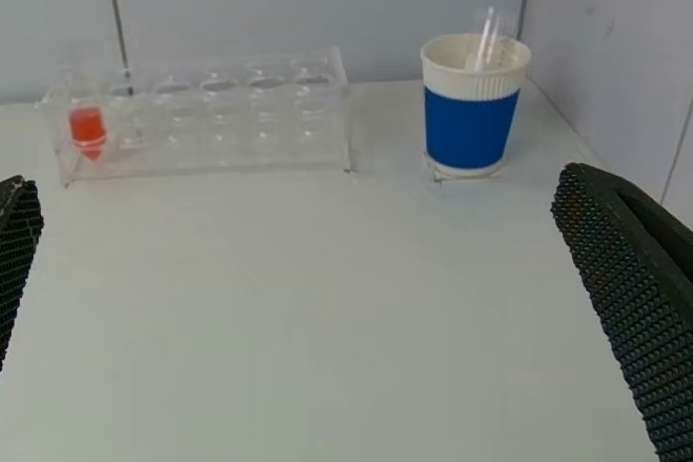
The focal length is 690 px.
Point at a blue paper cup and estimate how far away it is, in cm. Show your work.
Position in the image: (471, 99)
Edges: (474, 34), (482, 175)
Span in the image = √((482 - 474)² + (175 - 34)²) = 141 px
True span ≈ 10.8 cm
Depth = focal length × true span / span in the image = 690 × 10.8 / 141 = 52.9 cm
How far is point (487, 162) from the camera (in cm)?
52.0
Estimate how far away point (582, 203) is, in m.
0.12
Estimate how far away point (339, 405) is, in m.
0.36
